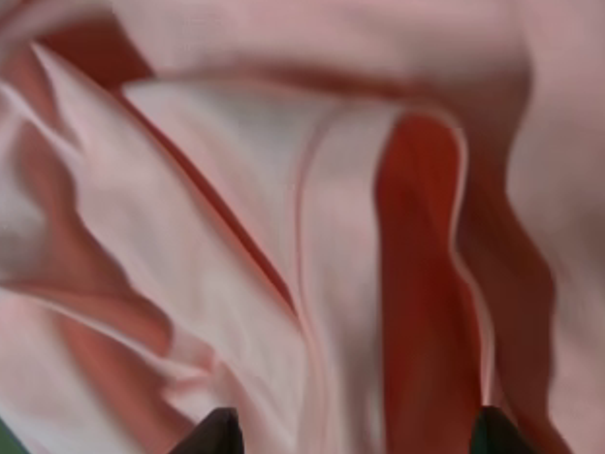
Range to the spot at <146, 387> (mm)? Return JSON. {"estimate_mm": 201}
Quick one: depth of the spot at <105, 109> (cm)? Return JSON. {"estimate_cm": 17.8}
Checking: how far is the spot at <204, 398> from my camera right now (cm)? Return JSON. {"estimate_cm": 18.8}
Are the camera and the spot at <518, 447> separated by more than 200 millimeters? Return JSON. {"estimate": false}
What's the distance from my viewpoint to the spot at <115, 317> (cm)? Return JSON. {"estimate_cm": 19.6}
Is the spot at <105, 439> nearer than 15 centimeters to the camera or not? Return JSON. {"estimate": false}
